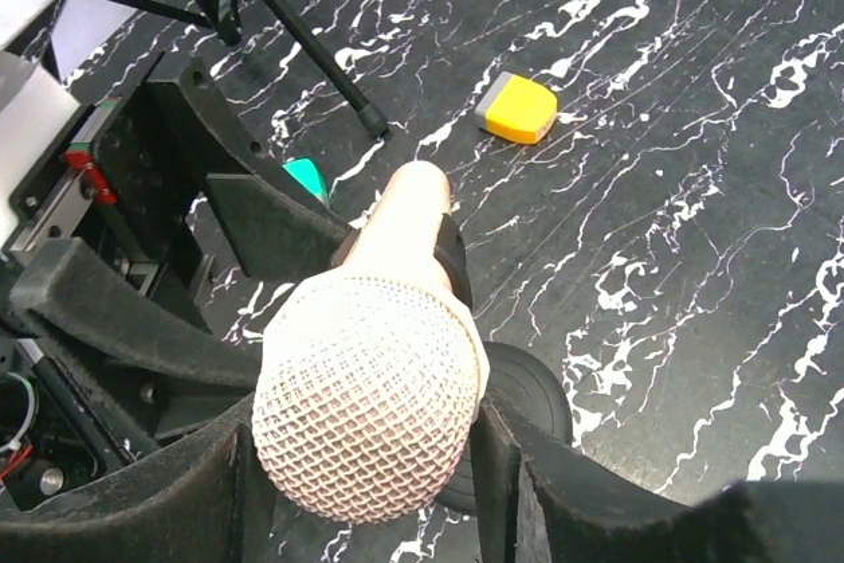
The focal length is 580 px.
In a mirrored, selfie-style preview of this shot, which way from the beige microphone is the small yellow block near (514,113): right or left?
left
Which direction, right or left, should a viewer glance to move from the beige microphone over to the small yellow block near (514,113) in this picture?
right
